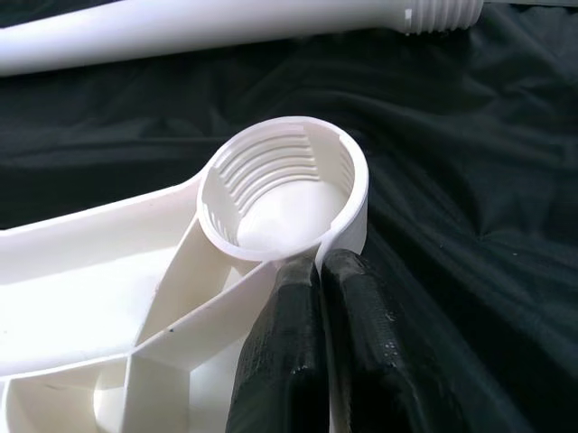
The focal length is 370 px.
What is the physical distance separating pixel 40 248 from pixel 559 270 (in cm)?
20.8

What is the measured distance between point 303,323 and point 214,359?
0.229 ft

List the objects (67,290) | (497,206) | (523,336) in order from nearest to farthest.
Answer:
(523,336), (497,206), (67,290)

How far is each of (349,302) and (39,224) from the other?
0.541 ft

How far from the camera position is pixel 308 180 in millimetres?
135

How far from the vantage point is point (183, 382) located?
121 millimetres

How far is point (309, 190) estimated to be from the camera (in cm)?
13.5

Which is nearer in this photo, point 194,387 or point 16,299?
point 194,387

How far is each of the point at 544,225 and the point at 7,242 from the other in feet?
0.742

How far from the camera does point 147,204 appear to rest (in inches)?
5.71

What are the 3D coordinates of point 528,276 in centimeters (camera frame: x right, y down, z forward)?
(7.9, 1.9, 12.1)

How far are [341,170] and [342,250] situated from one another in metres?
0.042

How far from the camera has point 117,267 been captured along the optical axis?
16.4cm

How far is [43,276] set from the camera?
0.169 m

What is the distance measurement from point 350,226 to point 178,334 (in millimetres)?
62

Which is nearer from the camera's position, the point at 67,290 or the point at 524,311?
the point at 524,311

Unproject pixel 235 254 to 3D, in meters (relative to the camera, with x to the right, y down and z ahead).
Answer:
(-0.017, 0.011, 0.108)

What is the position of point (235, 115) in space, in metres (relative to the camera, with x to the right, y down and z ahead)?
(-0.031, -0.056, 0.196)

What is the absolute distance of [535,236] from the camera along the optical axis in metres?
0.129

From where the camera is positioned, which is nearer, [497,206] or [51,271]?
[497,206]

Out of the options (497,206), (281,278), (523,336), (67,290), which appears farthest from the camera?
(67,290)

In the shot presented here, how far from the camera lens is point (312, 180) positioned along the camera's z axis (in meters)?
0.135

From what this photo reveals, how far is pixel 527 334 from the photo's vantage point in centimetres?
11.0
